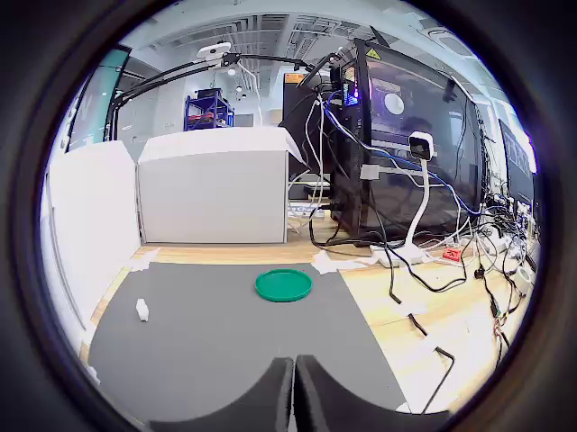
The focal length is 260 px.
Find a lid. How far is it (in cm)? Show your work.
Pixel: (284, 284)
Edge pixels: (255, 285), (312, 285)
Apparent size = 312 - 255 = 57 px
Real size ≈ 8.6 cm
Depth = focal length · real size / apparent size = 260 · 8.6 / 57 = 39.2 cm
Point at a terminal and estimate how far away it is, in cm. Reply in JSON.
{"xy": [142, 310], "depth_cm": 26.1}
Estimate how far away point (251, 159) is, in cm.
47.6
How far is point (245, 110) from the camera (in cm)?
495.9
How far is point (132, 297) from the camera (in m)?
0.305
